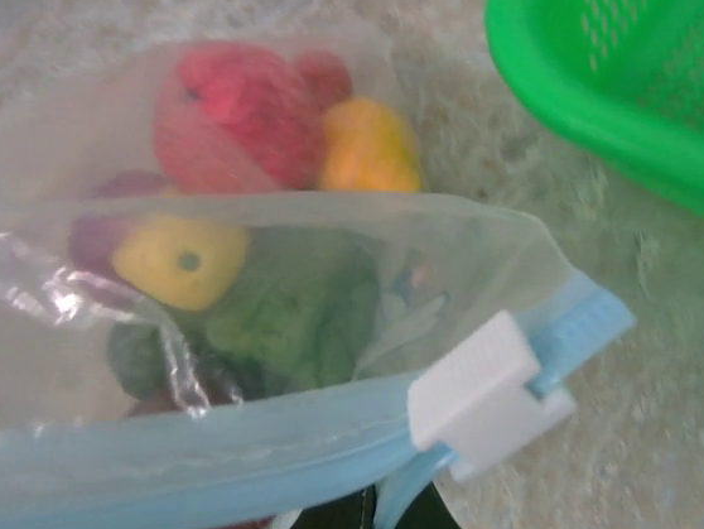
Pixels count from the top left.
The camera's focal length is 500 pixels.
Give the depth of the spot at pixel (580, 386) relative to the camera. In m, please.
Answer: 0.208 m
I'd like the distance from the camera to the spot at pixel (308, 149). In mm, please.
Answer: 208 mm
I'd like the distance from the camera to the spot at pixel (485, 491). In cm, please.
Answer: 21.2 cm
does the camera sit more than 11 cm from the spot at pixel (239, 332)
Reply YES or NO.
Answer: YES
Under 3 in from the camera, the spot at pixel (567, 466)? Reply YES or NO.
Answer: NO
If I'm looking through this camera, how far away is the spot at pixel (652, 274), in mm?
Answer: 208 mm
